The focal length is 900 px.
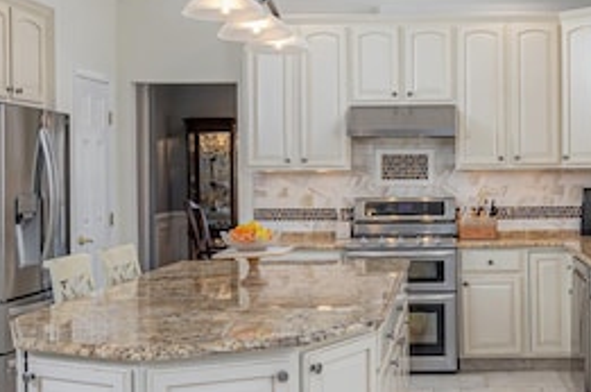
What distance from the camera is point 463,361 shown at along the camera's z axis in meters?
6.03

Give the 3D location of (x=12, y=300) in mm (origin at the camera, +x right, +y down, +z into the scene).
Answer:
(-1471, 557, 4938)

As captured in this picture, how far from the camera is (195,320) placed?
2.71 m

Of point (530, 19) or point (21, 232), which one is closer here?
point (21, 232)

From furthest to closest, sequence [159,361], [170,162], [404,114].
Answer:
[170,162] → [404,114] → [159,361]

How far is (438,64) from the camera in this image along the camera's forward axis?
6.22m

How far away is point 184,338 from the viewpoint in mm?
2409

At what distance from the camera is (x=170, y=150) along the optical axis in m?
9.15

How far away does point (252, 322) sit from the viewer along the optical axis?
2.62m

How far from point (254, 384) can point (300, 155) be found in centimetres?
402

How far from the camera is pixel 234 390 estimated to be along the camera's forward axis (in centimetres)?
240

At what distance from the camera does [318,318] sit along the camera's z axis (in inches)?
105

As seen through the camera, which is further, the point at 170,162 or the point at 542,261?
the point at 170,162

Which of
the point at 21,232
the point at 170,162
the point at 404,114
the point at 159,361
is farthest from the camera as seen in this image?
the point at 170,162

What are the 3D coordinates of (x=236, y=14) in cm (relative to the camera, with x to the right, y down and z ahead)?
(-21, -69, 355)

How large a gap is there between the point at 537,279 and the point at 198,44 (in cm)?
296

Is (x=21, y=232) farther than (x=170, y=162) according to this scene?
No

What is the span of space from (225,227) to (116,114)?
287cm

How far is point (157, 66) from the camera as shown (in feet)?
22.2

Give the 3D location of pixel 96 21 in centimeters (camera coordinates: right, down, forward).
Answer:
(-134, -118, 646)

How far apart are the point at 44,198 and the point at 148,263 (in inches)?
70.0

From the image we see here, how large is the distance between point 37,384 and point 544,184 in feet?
15.4

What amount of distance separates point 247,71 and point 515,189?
209 centimetres
